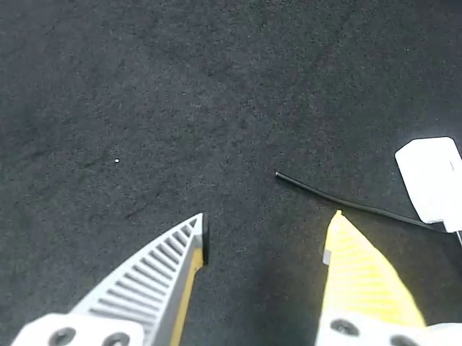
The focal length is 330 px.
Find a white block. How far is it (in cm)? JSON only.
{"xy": [430, 179], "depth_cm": 19.1}
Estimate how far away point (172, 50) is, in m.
0.232
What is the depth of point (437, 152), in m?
0.202
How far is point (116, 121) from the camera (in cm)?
20.7
